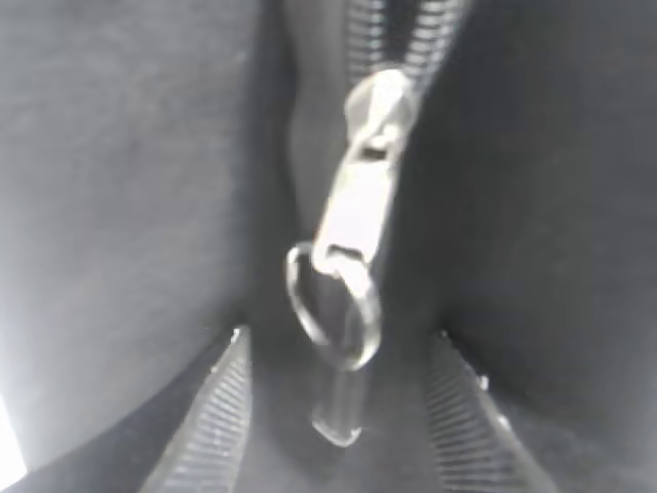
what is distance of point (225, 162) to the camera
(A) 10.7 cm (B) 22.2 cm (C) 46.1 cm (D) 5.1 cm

(A) 10.7 cm

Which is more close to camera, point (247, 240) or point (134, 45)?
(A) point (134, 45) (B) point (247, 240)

(A) point (134, 45)

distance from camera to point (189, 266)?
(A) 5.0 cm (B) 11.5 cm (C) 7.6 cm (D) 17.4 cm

(B) 11.5 cm

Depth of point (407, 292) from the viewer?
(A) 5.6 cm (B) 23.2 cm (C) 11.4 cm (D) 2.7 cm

(C) 11.4 cm

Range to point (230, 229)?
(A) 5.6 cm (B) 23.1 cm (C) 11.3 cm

(C) 11.3 cm

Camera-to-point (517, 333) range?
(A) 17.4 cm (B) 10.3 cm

(B) 10.3 cm

